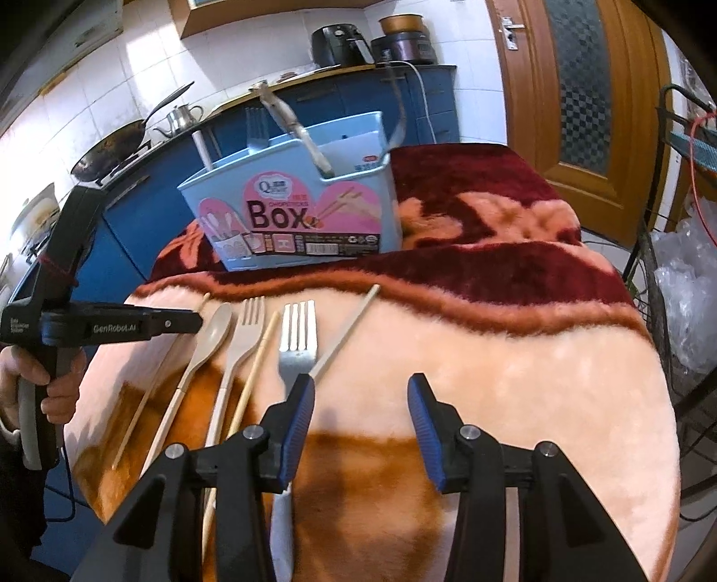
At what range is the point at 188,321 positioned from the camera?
7.95 inches

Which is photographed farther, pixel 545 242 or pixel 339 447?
pixel 545 242

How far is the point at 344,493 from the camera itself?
10.6 cm

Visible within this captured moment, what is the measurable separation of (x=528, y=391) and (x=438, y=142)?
1.417m

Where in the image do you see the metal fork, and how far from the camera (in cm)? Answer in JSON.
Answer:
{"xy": [298, 344], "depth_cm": 17.1}

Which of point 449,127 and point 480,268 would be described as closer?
point 480,268

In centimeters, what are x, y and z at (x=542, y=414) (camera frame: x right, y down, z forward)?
(9.0, 5.1, 10.6)

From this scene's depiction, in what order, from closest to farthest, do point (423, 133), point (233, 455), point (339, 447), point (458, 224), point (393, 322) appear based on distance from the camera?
point (233, 455) < point (339, 447) < point (393, 322) < point (458, 224) < point (423, 133)

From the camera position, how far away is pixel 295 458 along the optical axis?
7.9cm

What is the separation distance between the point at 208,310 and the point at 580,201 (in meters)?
1.471

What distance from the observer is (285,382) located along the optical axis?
0.155m

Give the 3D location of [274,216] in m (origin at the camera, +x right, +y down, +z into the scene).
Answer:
(-0.068, -0.076, 0.205)

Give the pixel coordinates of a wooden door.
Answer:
(582,89)

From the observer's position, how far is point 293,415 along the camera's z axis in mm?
89

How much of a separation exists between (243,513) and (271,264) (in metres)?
0.227

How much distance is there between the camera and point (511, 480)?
0.203ft

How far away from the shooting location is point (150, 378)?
188 millimetres

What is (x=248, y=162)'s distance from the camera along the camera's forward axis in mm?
170

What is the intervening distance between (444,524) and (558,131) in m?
1.414
